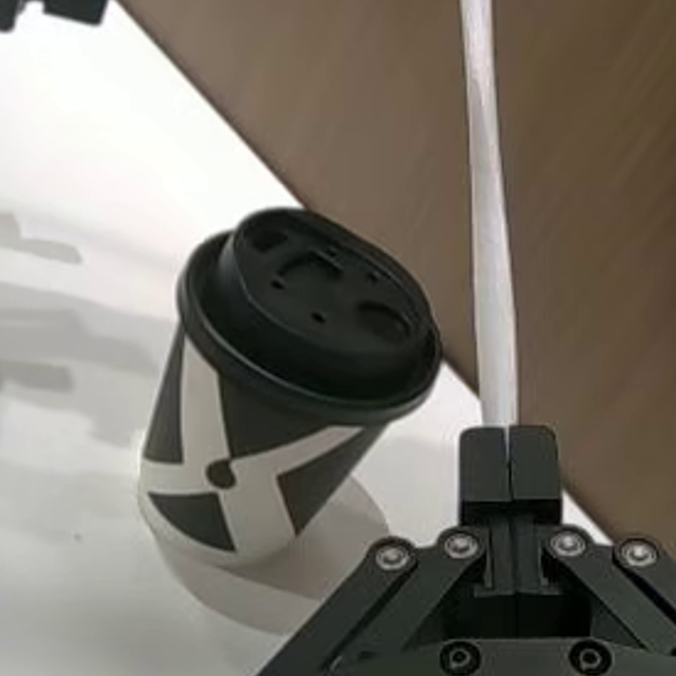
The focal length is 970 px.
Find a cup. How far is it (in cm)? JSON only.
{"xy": [306, 347], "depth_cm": 28.6}
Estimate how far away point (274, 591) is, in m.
0.339
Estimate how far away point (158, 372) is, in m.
0.403
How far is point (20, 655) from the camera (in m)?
0.281
